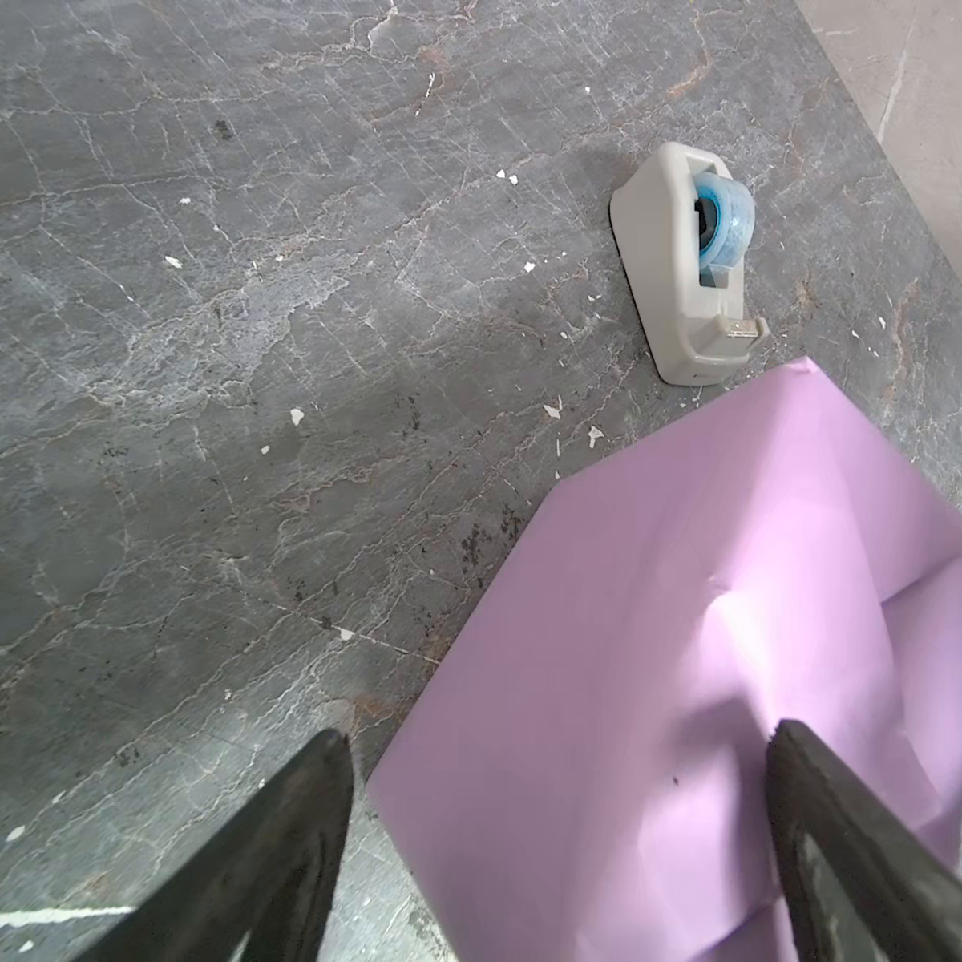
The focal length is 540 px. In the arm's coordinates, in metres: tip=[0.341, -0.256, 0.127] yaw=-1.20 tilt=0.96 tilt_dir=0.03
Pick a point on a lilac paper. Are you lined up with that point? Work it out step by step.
Lilac paper: pixel (745, 579)
Where the gripper would land, going straight down: (554, 766)
Offset right in the picture ≈ 0.028 m
Offset up in the picture ≈ 0.029 m
Picture right, in the arm's axes = (cos(yaw), sin(yaw)) = (cos(-1.20), sin(-1.20)) = (0.362, -0.932)
Picture up, in the arm's axes = (-sin(yaw), cos(yaw)) = (0.932, 0.362)
Move = offset right × picture right + offset up × picture up = 0.028 × (0.362, -0.932) + 0.029 × (0.932, 0.362) = (0.037, -0.016) m
Goal = tip + move = (0.341, -0.256) + (0.037, -0.016) = (0.378, -0.272) m
Length of the move = √(0.037² + (-0.016)²) = 0.040 m
Lined up (within 0.02 m)? 0.040 ≥ 0.02, so no
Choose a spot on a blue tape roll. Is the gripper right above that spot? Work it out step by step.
Blue tape roll: pixel (723, 195)
Where the gripper would land, going straight down: (554, 766)
Offset right in the picture ≈ 0.119 m
Offset up in the picture ≈ 0.234 m
Picture right, in the arm's axes = (cos(yaw), sin(yaw)) = (cos(-1.20), sin(-1.20)) = (0.362, -0.932)
Picture up, in the arm's axes = (-sin(yaw), cos(yaw)) = (0.932, 0.362)
Move = offset right × picture right + offset up × picture up = 0.119 × (0.362, -0.932) + 0.234 × (0.932, 0.362) = (0.261, -0.026) m
Goal = tip + move = (0.341, -0.256) + (0.261, -0.026) = (0.602, -0.282) m
Length of the move = √(0.261² + (-0.026)²) = 0.262 m
Lined up (within 0.02 m)? 0.262 ≥ 0.02, so no
